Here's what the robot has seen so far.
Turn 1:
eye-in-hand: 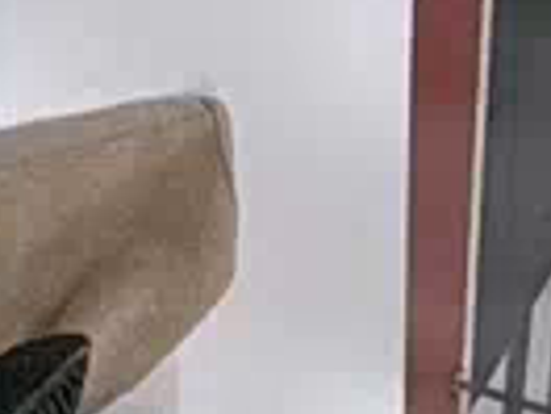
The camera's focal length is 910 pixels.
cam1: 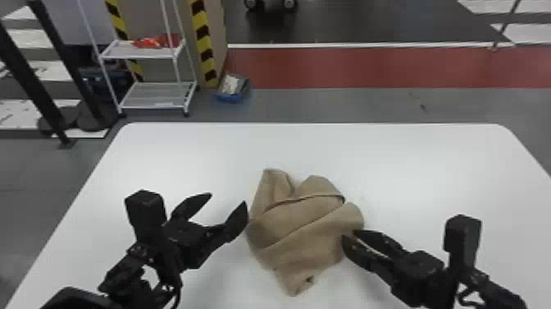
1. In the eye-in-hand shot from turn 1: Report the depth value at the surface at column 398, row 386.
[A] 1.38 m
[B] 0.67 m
B
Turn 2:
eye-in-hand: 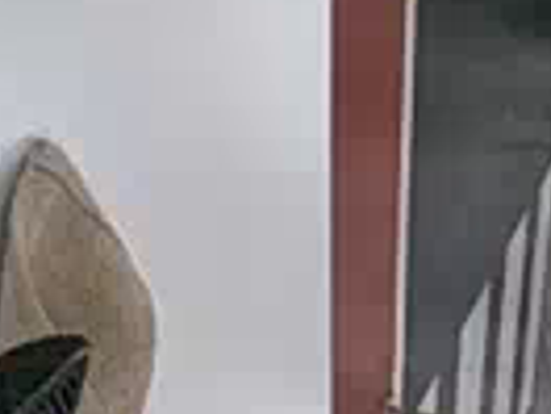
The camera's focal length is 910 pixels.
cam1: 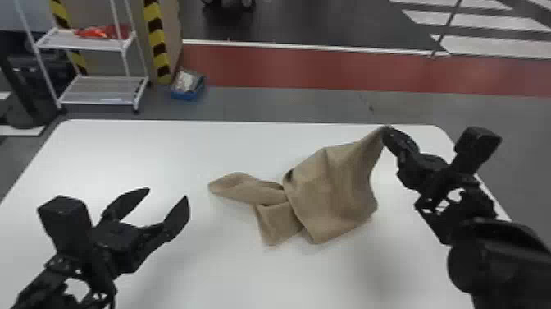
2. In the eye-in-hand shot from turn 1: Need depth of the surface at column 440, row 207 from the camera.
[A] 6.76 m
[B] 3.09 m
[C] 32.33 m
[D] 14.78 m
B
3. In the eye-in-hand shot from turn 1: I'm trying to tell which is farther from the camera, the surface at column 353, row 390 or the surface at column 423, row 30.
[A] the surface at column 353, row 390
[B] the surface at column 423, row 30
B
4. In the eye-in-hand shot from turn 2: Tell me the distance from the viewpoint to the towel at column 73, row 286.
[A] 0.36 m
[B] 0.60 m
A
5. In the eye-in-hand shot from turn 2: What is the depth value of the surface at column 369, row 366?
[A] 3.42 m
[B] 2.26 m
A
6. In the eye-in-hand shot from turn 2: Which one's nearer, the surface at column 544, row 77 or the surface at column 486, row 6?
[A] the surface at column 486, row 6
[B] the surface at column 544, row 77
A
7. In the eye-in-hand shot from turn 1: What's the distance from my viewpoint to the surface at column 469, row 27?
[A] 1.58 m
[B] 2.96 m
B
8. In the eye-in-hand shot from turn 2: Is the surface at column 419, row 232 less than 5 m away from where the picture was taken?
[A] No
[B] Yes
B
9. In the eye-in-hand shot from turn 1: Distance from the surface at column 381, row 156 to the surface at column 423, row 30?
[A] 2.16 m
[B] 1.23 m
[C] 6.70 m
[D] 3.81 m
A
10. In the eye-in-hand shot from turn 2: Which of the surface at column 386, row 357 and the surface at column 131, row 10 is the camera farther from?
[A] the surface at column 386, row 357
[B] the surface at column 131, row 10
A
